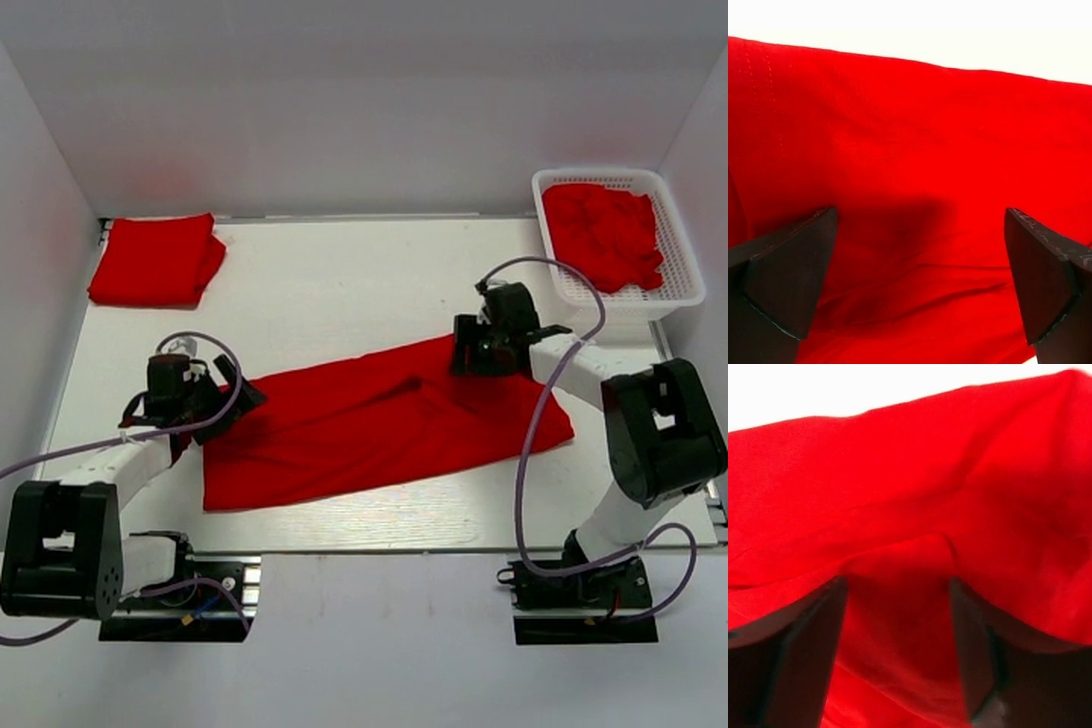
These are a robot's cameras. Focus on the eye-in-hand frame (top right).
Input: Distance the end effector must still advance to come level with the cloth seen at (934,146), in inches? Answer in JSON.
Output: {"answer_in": 1.6}
